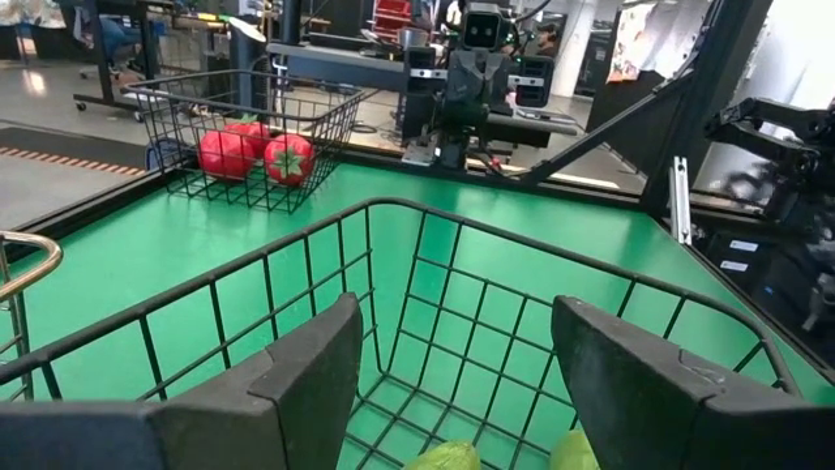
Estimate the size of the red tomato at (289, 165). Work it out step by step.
True size ≈ 7.0 cm
Opposite edges: (289, 135), (289, 186)
Size in pixels = 186 - 135 = 51 px
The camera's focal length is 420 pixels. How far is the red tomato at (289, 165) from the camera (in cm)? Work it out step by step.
Depth = focal length × true size / size in pixels = 420 × 7.0 / 51 = 57.6 cm
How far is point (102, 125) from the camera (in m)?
3.282
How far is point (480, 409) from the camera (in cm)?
29.5
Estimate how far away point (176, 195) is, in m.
0.536
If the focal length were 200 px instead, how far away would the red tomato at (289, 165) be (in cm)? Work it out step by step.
Depth = focal length × true size / size in pixels = 200 × 7.0 / 51 = 27.5 cm
